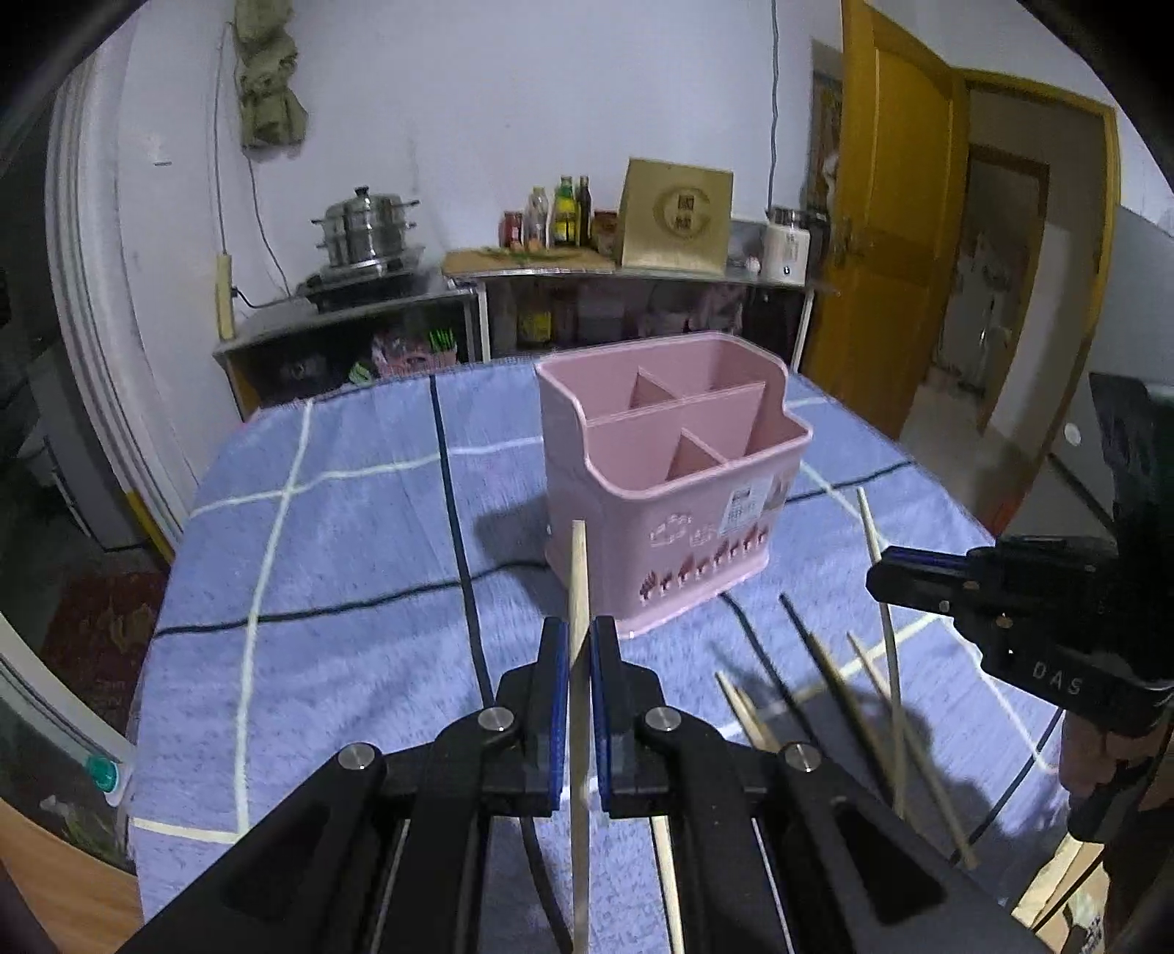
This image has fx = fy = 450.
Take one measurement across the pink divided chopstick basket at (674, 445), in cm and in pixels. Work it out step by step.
Real size ≈ 17.4 cm
Edges: (670, 338), (685, 610)
Size in the image = √((685 - 670)² + (610 - 338)²) = 272 px
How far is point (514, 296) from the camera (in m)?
1.314
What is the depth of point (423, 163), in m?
1.058
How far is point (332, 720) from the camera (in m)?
0.207
